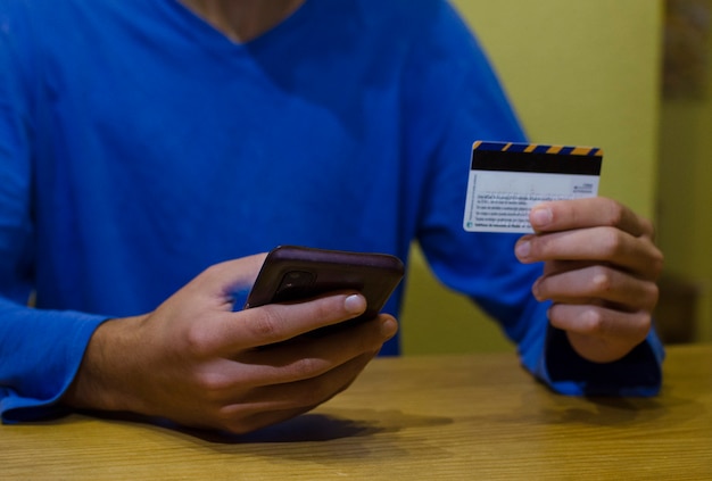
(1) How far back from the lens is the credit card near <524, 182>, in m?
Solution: about 0.846 m
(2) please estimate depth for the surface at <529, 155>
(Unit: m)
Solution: about 0.839 m
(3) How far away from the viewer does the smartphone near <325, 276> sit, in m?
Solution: about 0.743 m
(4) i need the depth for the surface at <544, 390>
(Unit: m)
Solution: about 0.940 m
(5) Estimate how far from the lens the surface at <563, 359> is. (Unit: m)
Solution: about 0.942 m
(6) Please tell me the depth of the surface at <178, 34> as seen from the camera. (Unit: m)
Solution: about 1.055 m
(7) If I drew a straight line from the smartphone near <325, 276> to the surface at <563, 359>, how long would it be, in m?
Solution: about 0.266 m
